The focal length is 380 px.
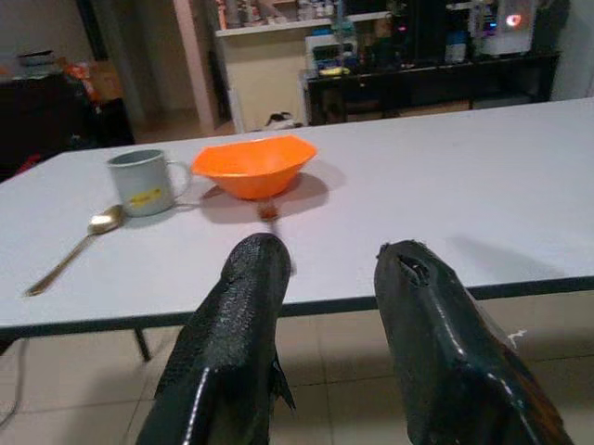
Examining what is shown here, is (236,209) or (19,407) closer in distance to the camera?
(236,209)

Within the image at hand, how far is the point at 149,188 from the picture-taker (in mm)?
493

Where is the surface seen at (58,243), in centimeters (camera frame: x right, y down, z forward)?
(-29.4, 2.4, 45.8)

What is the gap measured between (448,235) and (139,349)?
1.035 metres

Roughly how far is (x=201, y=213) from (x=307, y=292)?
0.233 meters

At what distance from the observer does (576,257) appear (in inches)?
12.98

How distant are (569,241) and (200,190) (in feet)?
1.533

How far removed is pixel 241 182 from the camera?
0.477 m

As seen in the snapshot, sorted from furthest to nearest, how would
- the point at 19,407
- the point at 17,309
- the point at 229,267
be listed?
the point at 19,407, the point at 17,309, the point at 229,267

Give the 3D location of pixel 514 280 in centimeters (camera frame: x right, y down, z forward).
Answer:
(17.9, 4.8, 31.4)

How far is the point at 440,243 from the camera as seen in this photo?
378mm

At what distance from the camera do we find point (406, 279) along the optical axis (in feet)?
0.248

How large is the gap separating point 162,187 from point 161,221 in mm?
49

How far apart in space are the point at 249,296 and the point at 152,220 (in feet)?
1.519

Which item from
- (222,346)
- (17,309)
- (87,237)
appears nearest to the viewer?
(222,346)

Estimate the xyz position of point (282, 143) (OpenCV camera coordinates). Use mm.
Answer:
(-27, -127, 600)

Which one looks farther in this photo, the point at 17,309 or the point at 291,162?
the point at 291,162

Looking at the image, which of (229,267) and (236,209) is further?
(236,209)

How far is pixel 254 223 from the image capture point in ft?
1.507

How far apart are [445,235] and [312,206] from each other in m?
0.169

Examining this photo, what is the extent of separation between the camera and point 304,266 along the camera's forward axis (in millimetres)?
366

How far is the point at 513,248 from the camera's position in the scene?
1.164 feet

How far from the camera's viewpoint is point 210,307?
68 mm
